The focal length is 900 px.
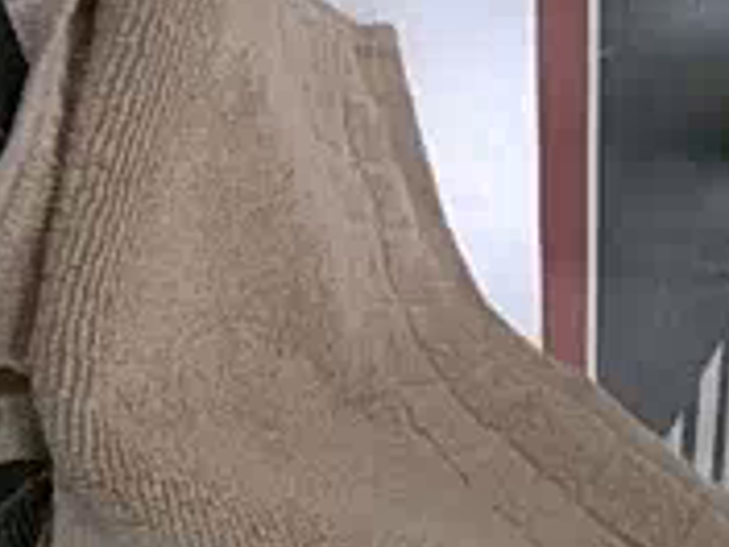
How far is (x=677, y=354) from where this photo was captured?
454.6 centimetres

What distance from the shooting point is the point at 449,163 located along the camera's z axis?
44.3 cm

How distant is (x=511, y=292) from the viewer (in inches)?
20.74

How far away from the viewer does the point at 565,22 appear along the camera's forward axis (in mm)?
2735

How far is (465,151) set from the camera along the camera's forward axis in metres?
0.457

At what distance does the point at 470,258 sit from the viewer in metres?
0.472

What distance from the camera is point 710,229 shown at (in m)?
4.865

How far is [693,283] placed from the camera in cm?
467.9

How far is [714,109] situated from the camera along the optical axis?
466.1cm
